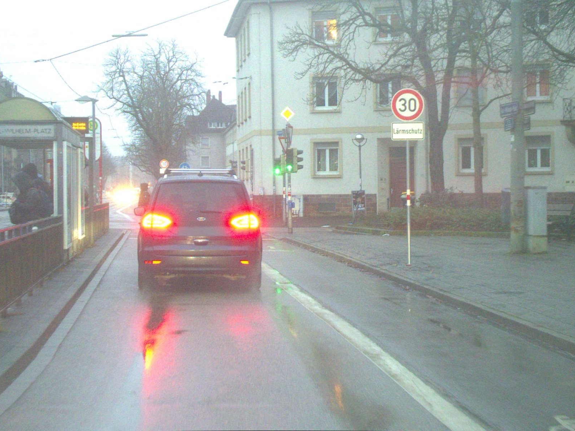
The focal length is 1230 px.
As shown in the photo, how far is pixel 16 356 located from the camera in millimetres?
10188

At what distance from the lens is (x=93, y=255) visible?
25.3 metres

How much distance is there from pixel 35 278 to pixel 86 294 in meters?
1.78

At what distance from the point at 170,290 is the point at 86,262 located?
5.42m

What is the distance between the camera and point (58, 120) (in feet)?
69.7

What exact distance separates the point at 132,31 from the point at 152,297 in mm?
42164

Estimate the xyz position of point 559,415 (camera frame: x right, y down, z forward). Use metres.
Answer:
(1.91, 1.40, 8.69)

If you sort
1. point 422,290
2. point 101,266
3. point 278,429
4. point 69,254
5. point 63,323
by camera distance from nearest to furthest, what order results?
1. point 278,429
2. point 63,323
3. point 422,290
4. point 69,254
5. point 101,266

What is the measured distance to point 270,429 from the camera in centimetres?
798

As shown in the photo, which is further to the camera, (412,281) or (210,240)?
(412,281)

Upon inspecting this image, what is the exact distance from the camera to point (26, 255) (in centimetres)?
1441

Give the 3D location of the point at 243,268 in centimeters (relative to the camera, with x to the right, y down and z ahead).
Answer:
(-62, 74, 1720)

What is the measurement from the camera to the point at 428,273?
66.9 ft

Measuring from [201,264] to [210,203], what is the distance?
2.85 ft

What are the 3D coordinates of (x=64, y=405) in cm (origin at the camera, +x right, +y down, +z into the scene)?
(-160, 136, 883)

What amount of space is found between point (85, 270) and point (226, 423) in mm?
12927

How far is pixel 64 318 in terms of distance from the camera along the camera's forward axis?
13.5 metres

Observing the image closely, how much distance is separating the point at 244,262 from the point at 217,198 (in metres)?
0.97

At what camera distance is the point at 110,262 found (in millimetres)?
23896

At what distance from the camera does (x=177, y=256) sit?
56.4 feet

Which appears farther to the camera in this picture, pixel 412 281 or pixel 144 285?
pixel 412 281

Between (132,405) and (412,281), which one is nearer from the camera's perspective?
(132,405)

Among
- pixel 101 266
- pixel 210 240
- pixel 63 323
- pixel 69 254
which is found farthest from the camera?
pixel 101 266
